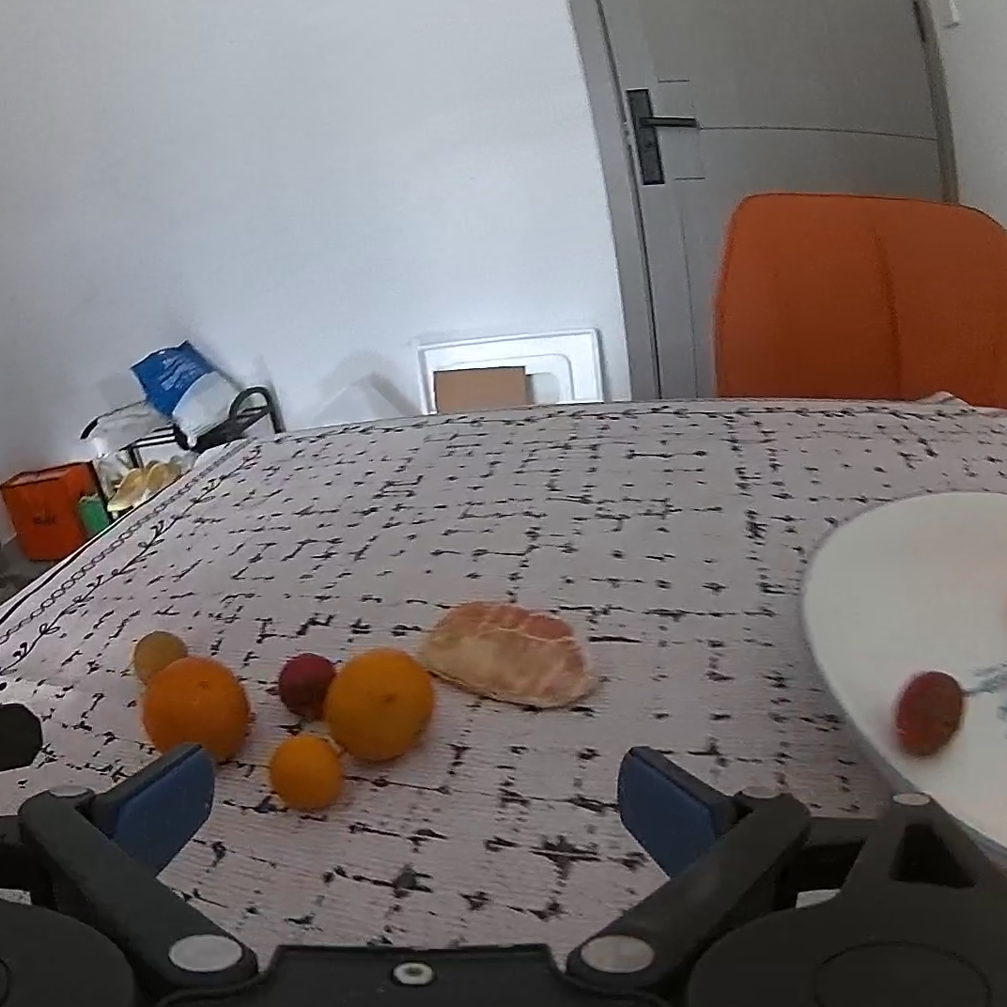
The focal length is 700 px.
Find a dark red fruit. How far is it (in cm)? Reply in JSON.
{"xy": [928, 712], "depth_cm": 16.8}
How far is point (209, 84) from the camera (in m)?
1.501
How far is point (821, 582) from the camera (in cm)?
21.3
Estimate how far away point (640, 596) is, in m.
0.291
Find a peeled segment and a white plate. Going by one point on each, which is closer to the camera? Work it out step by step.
Peeled segment: at (511, 653), depth ≈ 25.8 cm
White plate: at (912, 589), depth ≈ 22.6 cm
Comparison: 22.6 < 25.8
Closer to the camera: white plate
